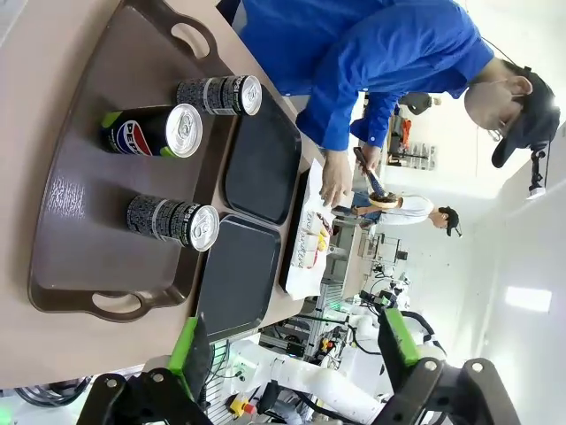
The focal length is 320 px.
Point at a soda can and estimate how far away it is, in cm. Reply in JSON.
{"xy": [183, 223], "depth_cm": 32.5}
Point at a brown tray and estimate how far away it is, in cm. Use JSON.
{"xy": [87, 256], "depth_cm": 32.8}
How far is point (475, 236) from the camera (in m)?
4.36
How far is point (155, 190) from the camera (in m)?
0.42
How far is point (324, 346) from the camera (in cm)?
298.1
